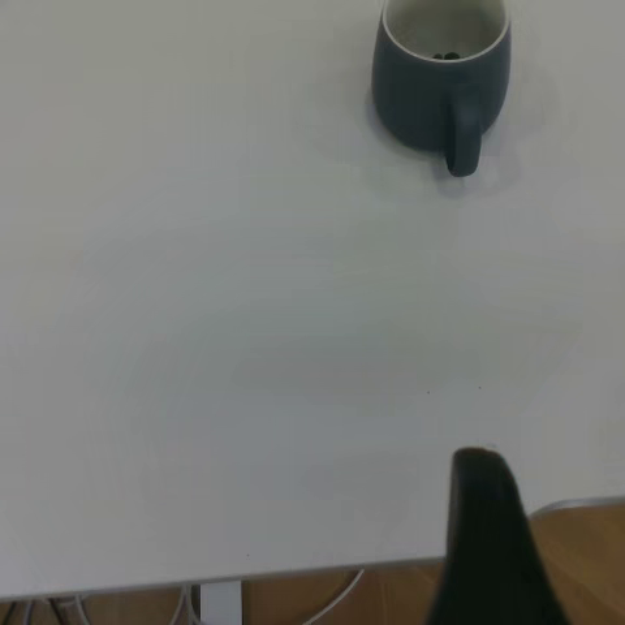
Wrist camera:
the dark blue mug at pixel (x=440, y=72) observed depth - 18.4 in
